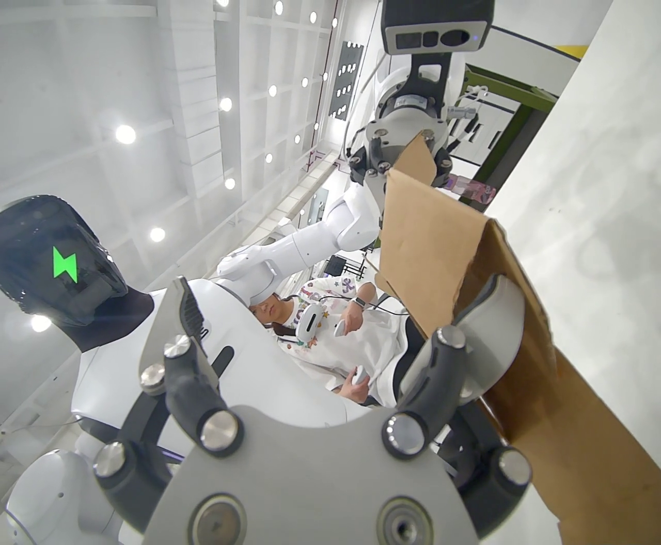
Seen from the camera, the spot at pixel column 327, row 107 lies at a depth of 627 cm.
Looking through the camera, the carton at column 430, row 243 is about 12 cm away.
The 3D distance between the spot at pixel column 327, row 107 and the spot at pixel column 158, row 331 comes to 727 cm.
The depth of the spot at pixel column 158, row 331 is 8 cm.
Of the spot at pixel column 207, row 154 and the spot at pixel column 566, row 151, the one farther from the camera is the spot at pixel column 207, row 154.
The spot at pixel column 375, row 495 lies at roughly 5 cm from the camera.
